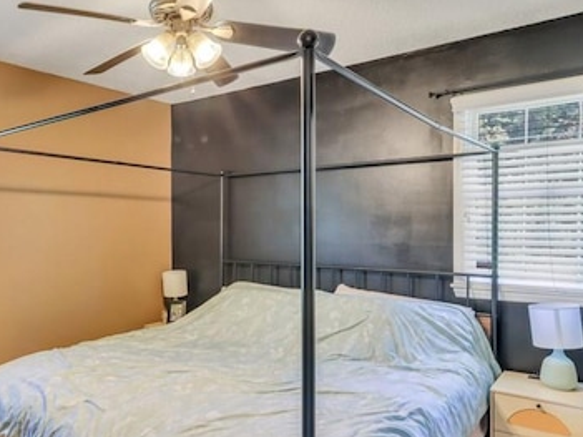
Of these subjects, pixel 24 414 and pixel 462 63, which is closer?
pixel 24 414

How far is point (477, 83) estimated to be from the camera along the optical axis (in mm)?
3214

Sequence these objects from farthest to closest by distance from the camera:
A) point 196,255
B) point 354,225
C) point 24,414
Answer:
1. point 196,255
2. point 354,225
3. point 24,414

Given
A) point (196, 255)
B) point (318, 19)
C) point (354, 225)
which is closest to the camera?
point (318, 19)

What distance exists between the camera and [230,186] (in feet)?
13.6

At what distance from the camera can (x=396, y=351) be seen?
2.80 m

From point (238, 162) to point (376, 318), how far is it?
179cm

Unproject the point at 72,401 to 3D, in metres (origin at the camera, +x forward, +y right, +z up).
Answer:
(1.83, -0.86, -0.72)

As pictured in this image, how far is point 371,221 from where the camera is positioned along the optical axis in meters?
3.53

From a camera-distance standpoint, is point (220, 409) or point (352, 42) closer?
point (220, 409)

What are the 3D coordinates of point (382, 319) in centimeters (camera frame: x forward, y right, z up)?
(293, 49, -57)

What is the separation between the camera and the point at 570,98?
302 cm

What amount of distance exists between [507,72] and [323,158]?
1217mm

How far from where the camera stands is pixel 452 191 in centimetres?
328

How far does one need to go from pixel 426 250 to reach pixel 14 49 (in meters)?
2.87

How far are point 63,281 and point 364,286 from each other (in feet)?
7.02

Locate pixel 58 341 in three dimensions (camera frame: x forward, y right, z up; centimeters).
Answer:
(340, -168, -89)

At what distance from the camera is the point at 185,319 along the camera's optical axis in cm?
337

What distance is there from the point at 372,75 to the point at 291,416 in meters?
2.42

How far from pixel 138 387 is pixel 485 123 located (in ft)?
8.23

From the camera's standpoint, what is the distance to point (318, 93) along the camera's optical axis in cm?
375

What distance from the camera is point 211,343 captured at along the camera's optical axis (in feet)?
10.0

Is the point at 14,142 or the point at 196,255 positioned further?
the point at 196,255
